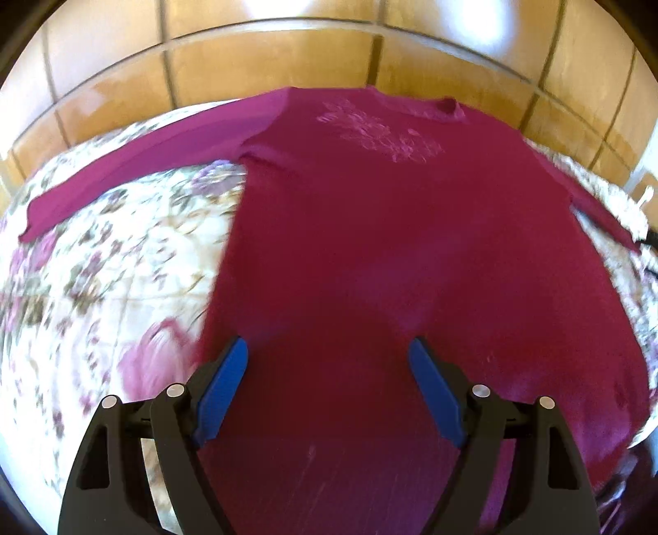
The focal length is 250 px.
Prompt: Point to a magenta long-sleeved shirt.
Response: (391, 230)

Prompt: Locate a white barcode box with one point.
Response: Not in the image.

